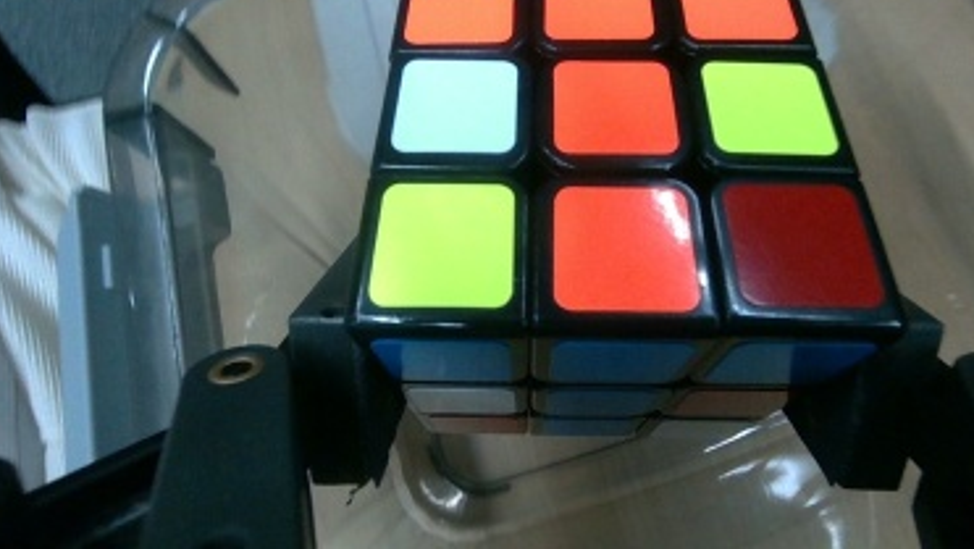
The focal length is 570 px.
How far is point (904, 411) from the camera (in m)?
0.064
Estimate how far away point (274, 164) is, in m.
0.244
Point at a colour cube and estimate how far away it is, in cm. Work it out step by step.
Pixel: (623, 277)
Edge pixels: (366, 200), (867, 200)
Apparent span = 867 - 366 = 501 px
Actual span ≈ 5.0 cm
Depth = focal length · actual span / apparent span = 570 · 5.0 / 501 = 5.7 cm
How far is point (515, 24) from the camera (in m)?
0.066
